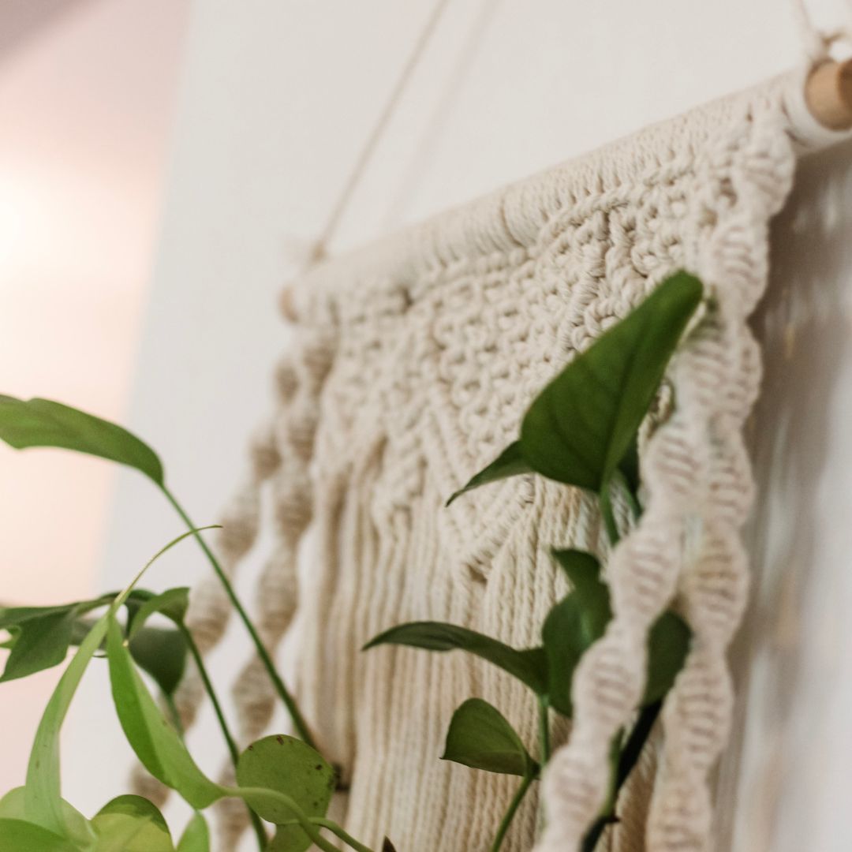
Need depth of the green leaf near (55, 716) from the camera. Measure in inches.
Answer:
19
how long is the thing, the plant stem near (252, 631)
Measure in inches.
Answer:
5
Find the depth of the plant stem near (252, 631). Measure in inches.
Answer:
24
